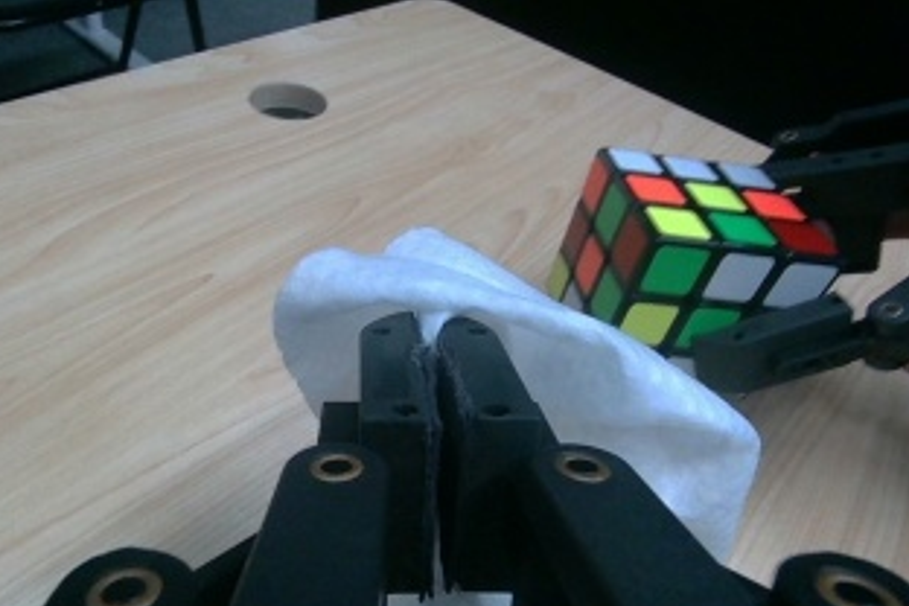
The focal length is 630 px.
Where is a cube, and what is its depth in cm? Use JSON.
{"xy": [697, 252], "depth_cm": 17.0}
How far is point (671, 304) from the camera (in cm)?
18.1
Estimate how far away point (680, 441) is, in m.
0.105
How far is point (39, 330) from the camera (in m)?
0.251
